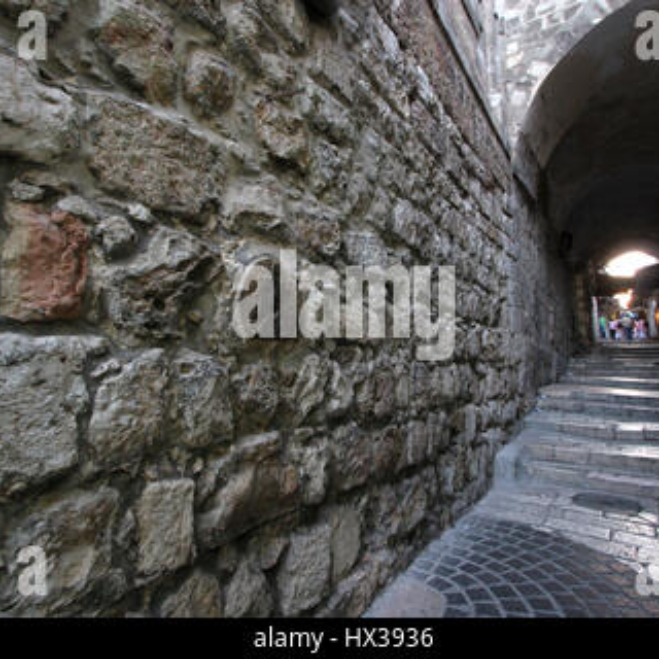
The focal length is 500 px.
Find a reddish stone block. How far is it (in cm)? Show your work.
Position in the image: (44, 264)
Edges: (42, 320), (44, 209)
Size in the image = √((44 - 42)² + (320 - 209)²) = 111 px
Physical size ≈ 23.3 cm
Depth = focal length × physical size / size in the image = 500 × 23.3 / 111 = 105.0 cm
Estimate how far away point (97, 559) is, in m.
1.11
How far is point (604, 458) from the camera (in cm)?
413.4
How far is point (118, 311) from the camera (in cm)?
117.6
